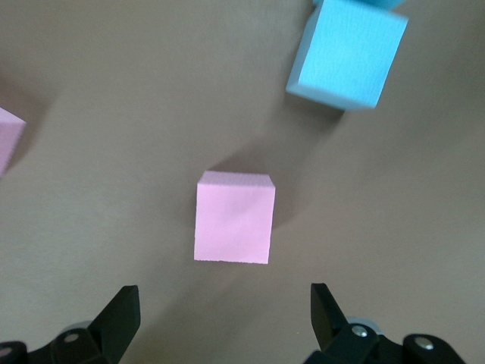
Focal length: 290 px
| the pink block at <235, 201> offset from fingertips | 0.5 centimeters right, 4.0 centimeters up and 5.8 centimeters forward |
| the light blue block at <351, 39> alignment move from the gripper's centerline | 8.4 centimeters right and 15.2 centimeters up |
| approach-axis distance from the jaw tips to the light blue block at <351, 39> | 5.2 centimeters |
